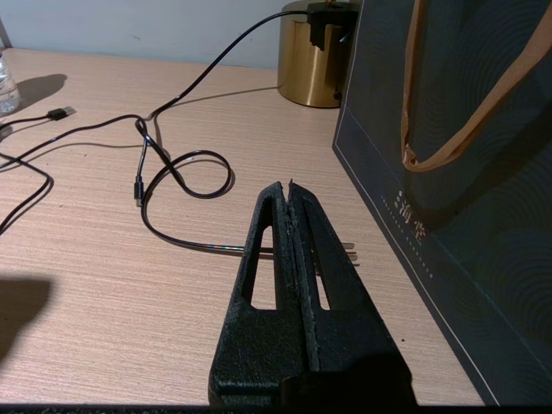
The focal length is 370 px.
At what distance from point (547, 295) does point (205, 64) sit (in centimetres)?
52.8

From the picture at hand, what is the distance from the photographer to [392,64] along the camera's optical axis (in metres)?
0.283

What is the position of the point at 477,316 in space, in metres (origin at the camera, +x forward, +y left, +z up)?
(0.231, -0.121, -0.066)

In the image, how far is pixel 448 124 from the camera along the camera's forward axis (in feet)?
0.759

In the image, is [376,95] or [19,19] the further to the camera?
[19,19]

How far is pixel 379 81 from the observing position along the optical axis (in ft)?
0.996

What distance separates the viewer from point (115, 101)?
0.475m

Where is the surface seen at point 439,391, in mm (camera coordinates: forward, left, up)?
(238, -102, -115)

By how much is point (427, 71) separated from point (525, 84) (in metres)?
0.072

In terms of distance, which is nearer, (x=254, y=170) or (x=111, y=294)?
(x=111, y=294)

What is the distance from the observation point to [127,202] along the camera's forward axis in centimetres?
34.3

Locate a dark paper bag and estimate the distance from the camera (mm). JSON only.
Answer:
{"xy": [489, 190], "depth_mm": 210}

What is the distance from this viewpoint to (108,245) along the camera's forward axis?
30.3 cm

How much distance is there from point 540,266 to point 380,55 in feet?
0.624

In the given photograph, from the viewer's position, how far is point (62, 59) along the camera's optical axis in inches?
22.77

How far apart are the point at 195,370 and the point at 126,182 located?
0.206 meters

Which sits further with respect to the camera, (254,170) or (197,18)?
(197,18)

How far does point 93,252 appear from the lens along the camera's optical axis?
297 millimetres
